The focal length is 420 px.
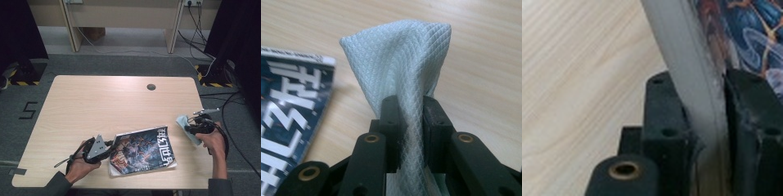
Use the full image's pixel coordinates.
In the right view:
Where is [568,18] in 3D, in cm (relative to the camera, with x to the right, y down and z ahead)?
(-5.9, -5.7, 29.1)

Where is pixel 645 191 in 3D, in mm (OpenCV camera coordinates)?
(-1, 14, 66)

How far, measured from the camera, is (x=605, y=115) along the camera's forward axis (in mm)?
221

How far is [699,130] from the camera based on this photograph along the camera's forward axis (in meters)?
0.09

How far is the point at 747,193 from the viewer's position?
0.08 m

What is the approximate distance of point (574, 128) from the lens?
0.719ft

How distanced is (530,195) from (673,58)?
5.45 inches

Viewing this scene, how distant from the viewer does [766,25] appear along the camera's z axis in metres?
0.22

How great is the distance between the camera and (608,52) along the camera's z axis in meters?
0.25

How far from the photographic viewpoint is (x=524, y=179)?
20.7 centimetres

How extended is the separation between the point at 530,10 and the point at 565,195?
6.65 inches

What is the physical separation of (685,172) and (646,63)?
16.2 centimetres

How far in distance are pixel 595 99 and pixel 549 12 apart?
105mm

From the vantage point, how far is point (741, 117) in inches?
3.36

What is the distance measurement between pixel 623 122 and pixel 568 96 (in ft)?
0.14

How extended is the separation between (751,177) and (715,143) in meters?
0.01

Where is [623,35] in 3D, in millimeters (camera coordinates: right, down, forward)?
(-18, -40, 261)

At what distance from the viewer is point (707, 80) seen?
0.291ft
